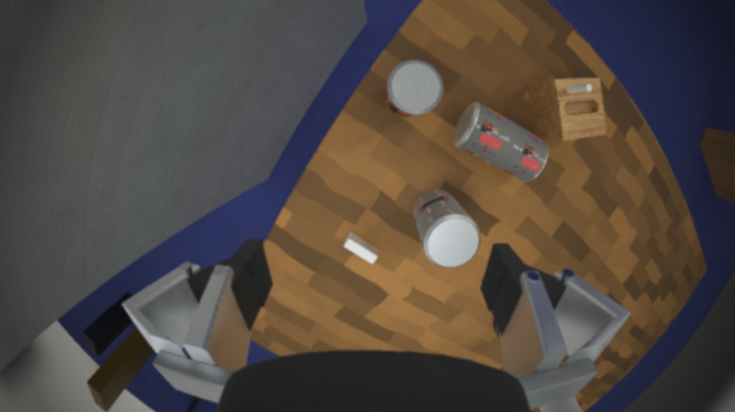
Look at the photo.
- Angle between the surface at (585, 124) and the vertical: 90 degrees
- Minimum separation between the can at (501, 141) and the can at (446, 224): 2.5 in
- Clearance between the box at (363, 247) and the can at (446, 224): 2.9 in
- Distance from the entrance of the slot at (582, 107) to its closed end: 0.6 in
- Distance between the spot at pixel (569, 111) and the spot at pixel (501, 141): 4.6 in
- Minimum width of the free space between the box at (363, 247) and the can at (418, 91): 7.3 in
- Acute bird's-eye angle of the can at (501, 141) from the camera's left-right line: 22 degrees
